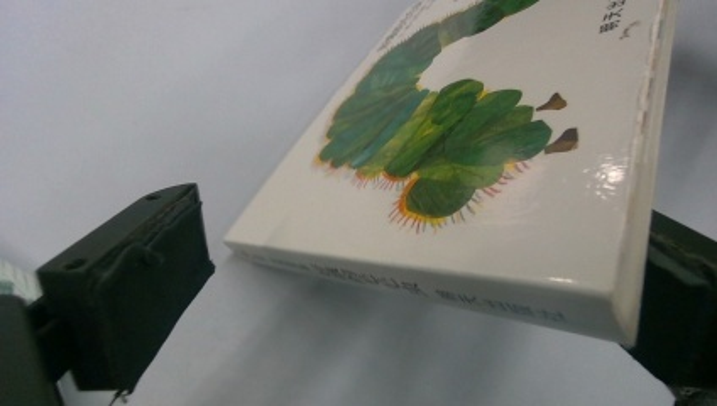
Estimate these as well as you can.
Q1. What distance separates the surface at (594, 190) from the surface at (242, 254)?
A1. 0.123 metres or so.

Q2. What distance separates the surface at (286, 354) from the surface at (355, 97)?
A2. 0.114 metres or so.

Q3. What distance separates the surface at (579, 229) from the surface at (337, 367)?
A3. 0.106 metres or so.

Q4. Given 0.03 metres, is the surface at (579, 229) nearer the camera than that? (yes/no)
A4. No

Q5. Where along the depth axis is the surface at (242, 254), counting from the camera?
A5. 0.147 metres, roughly.

Q6. If I'm looking through this camera, how far away is the surface at (355, 97)?
A6. 0.170 metres, roughly.

